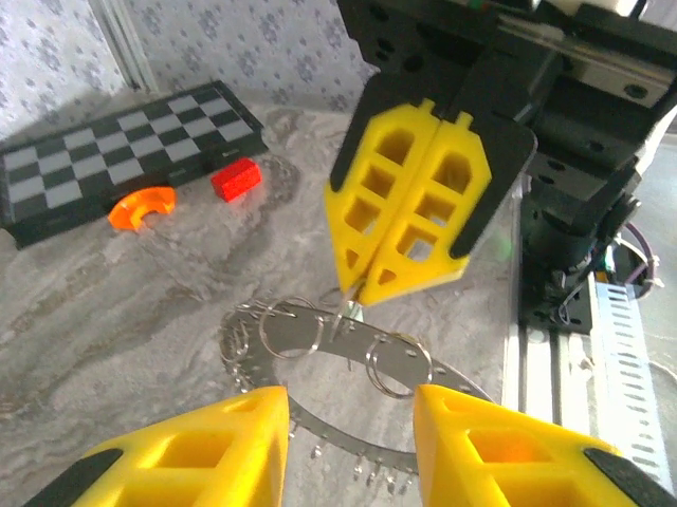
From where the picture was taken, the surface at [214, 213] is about 55 centimetres away.
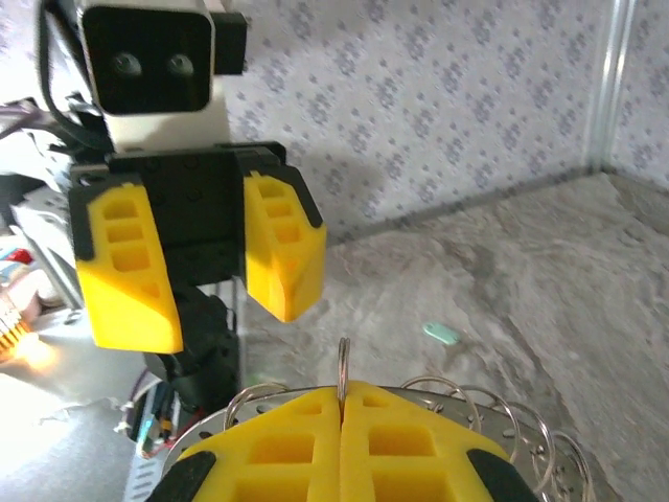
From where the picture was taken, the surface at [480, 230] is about 69 centimetres away.
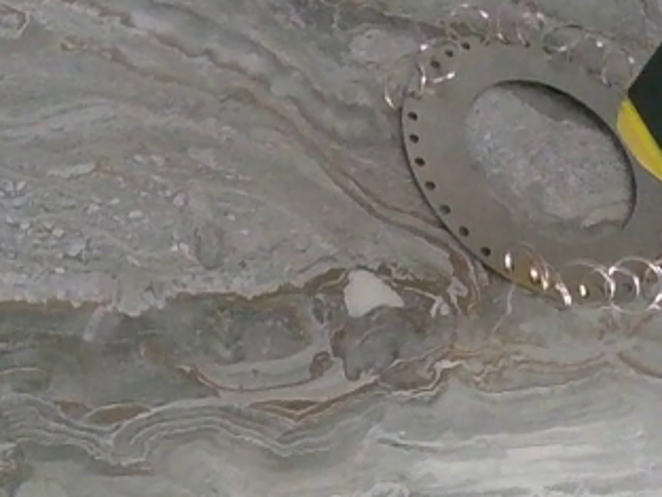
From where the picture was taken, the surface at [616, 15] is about 43 centimetres away.
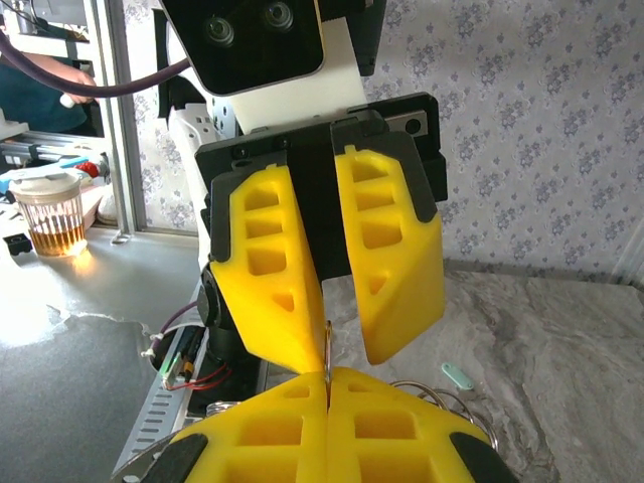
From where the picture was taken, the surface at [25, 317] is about 52 centimetres away.
